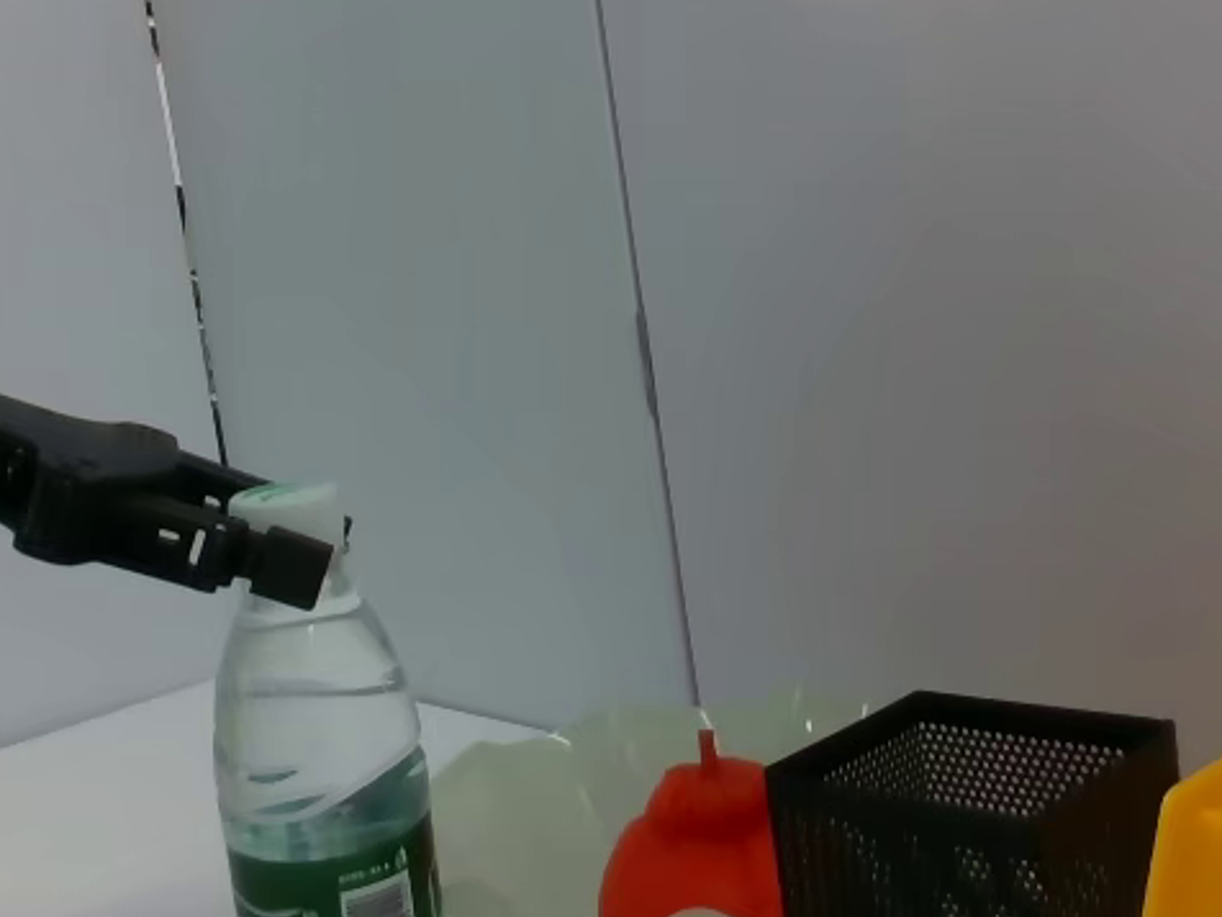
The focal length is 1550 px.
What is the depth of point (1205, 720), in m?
0.528
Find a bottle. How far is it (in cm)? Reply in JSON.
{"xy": [324, 807], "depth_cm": 44.1}
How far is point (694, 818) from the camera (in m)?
0.494
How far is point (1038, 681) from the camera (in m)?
0.577
